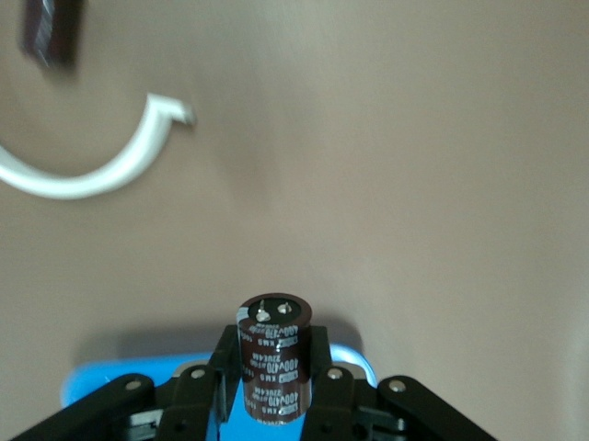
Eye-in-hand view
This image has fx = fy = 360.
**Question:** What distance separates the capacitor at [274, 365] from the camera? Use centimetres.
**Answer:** 13.3 centimetres

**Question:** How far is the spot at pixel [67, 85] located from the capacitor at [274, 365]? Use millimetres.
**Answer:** 274 millimetres

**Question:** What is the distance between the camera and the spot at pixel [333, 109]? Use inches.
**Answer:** 11.1 inches

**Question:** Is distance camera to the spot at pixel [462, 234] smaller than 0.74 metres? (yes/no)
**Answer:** Yes

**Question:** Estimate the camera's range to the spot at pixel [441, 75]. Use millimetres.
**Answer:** 277 millimetres

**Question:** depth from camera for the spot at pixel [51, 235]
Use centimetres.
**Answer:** 29.9 centimetres

